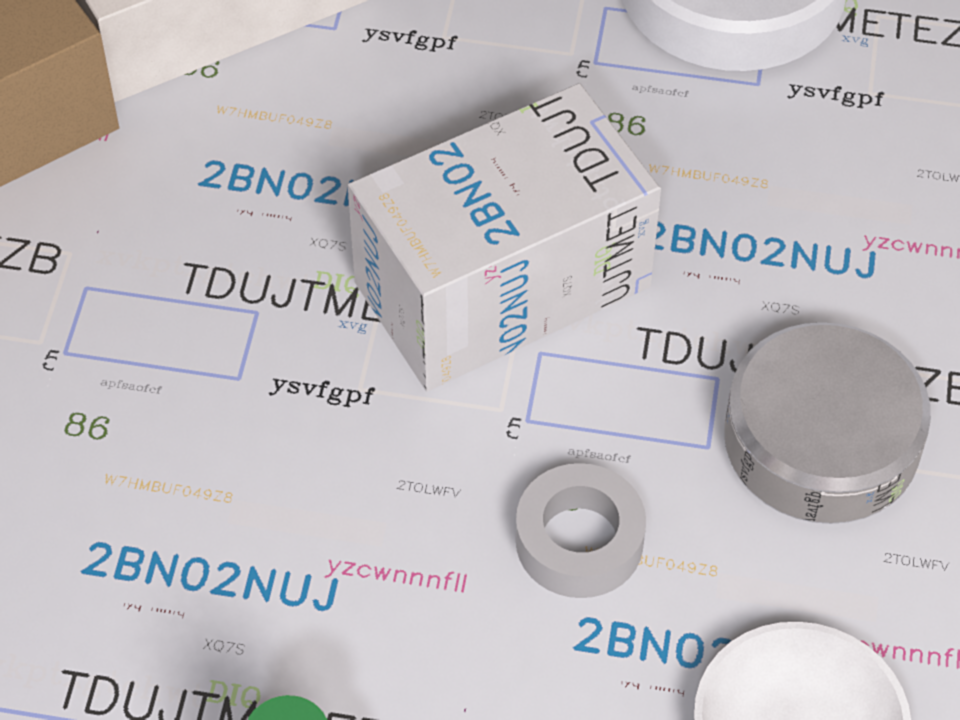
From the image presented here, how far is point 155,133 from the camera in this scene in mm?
1110

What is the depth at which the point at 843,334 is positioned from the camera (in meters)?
1.004

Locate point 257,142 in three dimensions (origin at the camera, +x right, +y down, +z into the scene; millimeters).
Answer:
(-106, -103, 1107)

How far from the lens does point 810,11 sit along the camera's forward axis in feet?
3.642

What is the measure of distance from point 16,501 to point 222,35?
0.854ft

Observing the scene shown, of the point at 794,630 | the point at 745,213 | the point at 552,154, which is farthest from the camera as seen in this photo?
the point at 745,213

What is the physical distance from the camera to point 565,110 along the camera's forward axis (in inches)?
40.25

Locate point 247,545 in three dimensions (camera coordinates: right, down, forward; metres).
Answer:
(-0.098, 0.078, 0.986)

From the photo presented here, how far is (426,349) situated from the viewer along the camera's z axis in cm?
100.1

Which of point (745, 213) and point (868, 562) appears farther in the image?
point (745, 213)

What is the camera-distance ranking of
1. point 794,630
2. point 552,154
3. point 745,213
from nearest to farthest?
point 794,630 < point 552,154 < point 745,213

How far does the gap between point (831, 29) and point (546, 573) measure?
0.337 metres

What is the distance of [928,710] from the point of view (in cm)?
94.5

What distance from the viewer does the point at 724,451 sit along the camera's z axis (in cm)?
101.3

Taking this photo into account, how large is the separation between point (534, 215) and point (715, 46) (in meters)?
0.177

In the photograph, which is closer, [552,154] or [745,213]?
[552,154]

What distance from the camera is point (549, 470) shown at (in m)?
0.985

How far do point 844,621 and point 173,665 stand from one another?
10.91 inches

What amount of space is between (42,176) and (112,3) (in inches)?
3.47

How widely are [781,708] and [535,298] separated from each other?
8.17 inches

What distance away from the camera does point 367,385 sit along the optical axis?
1.031 meters

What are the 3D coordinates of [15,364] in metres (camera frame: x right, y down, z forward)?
(-0.206, 0.002, 1.037)
